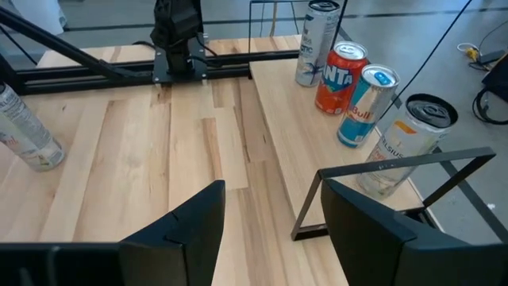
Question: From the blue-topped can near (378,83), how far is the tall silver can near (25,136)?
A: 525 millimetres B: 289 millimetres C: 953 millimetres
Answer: A

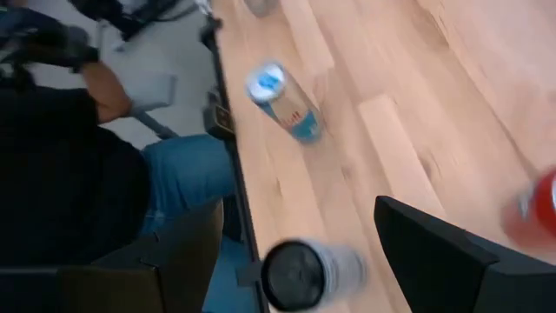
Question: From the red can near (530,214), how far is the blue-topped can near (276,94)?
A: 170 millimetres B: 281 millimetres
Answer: B

